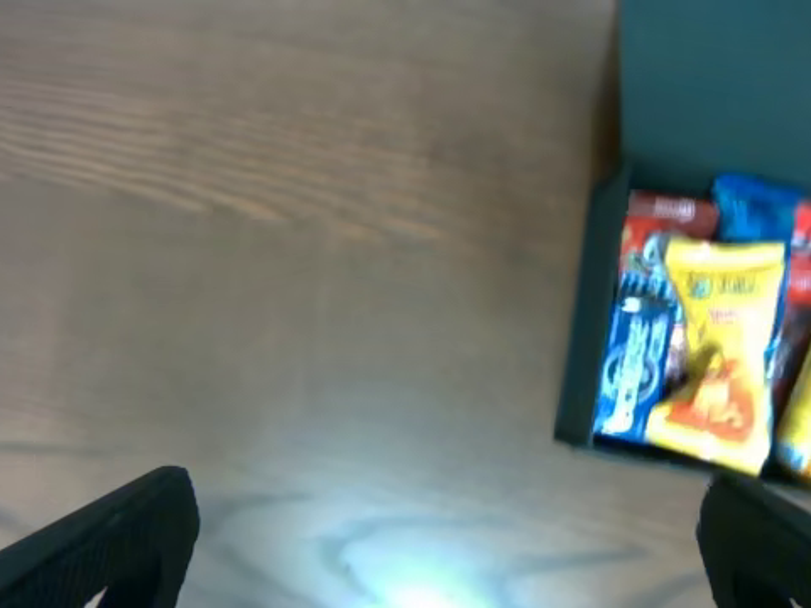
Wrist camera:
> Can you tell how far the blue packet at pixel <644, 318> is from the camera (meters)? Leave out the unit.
0.310
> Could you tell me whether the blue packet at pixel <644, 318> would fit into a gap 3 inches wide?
yes
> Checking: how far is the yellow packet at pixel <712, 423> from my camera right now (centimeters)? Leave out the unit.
29.4
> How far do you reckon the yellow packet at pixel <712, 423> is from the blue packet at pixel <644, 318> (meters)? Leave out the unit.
0.066
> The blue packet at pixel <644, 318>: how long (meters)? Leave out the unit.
0.080
